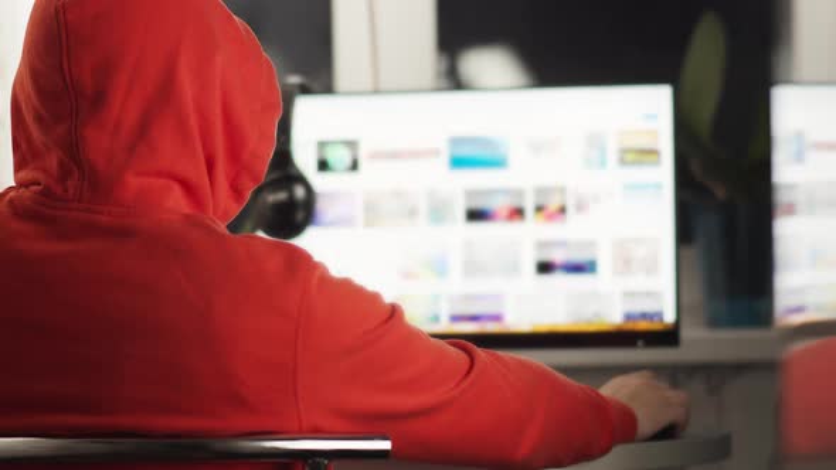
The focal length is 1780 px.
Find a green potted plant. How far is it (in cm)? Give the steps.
Position in the image: (724, 181)
Opposite edges: (707, 12), (741, 326)
Size in pixels = sqrt((741 - 707)^2 + (326 - 12)^2) = 316 px
Real size ≈ 40.0 cm
Distance from the camera = focal length * real size / size in pixels = 1780 * 40.0 / 316 = 225.3 cm
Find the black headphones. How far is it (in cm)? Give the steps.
Position in the image: (281, 184)
Opposite edges: (272, 237), (299, 77)
Size in pixels = sqrt((299 - 272)^2 + (237 - 77)^2) = 162 px
Real size ≈ 19.6 cm
Distance from the camera = focal length * real size / size in pixels = 1780 * 19.6 / 162 = 215.4 cm
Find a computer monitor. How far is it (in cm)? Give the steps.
Position in the image: (500, 210)
Opposite edges: (299, 167), (673, 244)
Size in pixels = sqrt((673 - 299)^2 + (244 - 167)^2) = 382 px
Real size ≈ 45.9 cm
Distance from the camera = focal length * real size / size in pixels = 1780 * 45.9 / 382 = 213.9 cm
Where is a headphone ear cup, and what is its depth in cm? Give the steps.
Position in the image: (285, 204)
Opposite edges: (279, 238), (292, 162)
Size in pixels = sqrt((292 - 279)^2 + (238 - 162)^2) = 77 px
Real size ≈ 9.4 cm
Distance from the camera = focal length * real size / size in pixels = 1780 * 9.4 / 77 = 217.3 cm
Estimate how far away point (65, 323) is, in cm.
144.4
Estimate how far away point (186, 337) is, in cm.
142.9
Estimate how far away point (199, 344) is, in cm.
142.9
